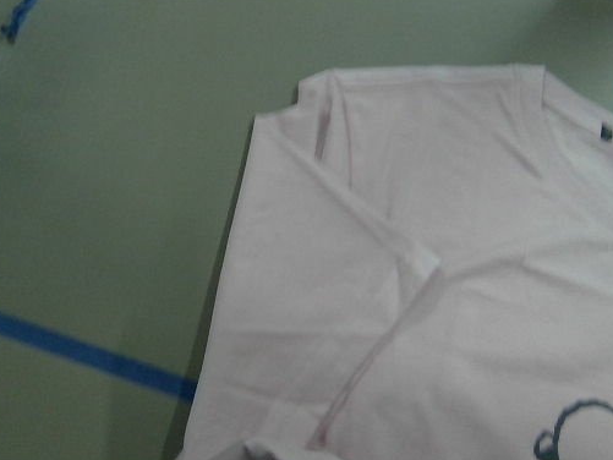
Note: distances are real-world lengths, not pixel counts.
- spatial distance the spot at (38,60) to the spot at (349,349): 9.6 in
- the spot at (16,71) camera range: 12.7 in
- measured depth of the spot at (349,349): 12.0 in
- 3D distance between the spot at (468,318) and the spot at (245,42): 8.6 in
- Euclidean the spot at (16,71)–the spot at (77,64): 1.4 in
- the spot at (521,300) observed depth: 13.3 in
